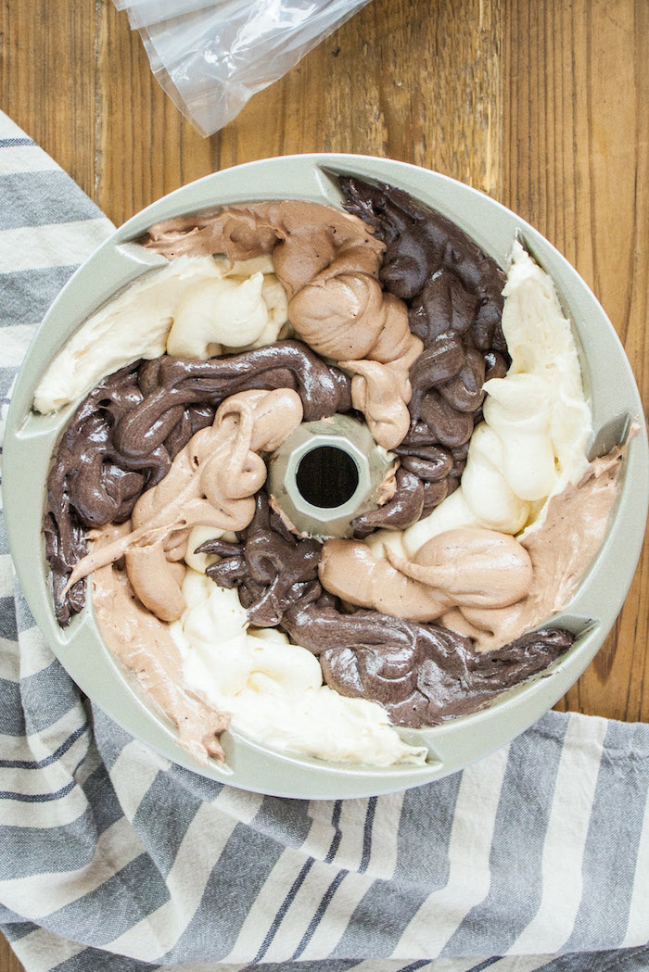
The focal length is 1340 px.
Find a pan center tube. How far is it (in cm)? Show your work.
Location: (328, 475)
Opposite edges: (284, 514), (372, 436)
Size in pixels = sqrt((372 - 284)^2 + (514 - 436)^2) = 118 px
True size ≈ 4.9 cm
Depth = focal length * true size / size in pixels = 1340 * 4.9 / 118 = 55.6 cm
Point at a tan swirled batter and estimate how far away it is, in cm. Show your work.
Location: (320, 294)
Opposite edges: (227, 206), (410, 387)
Size in pixels = sqrt((410 - 227)^2 + (387 - 206)^2) = 257 px
True size ≈ 10.3 cm
Depth = focal length * true size / size in pixels = 1340 * 10.3 / 257 = 53.7 cm
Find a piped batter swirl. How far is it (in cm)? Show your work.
Location: (293, 369)
Opposite edges: (239, 208), (414, 757)
Size in pixels = sqrt((414 - 239)^2 + (757 - 208)^2) = 576 px
True size ≈ 23.5 cm
Depth = focal length * true size / size in pixels = 1340 * 23.5 / 576 = 54.7 cm
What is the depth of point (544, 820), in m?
0.614
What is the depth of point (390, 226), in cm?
51.7
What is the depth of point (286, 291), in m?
0.547
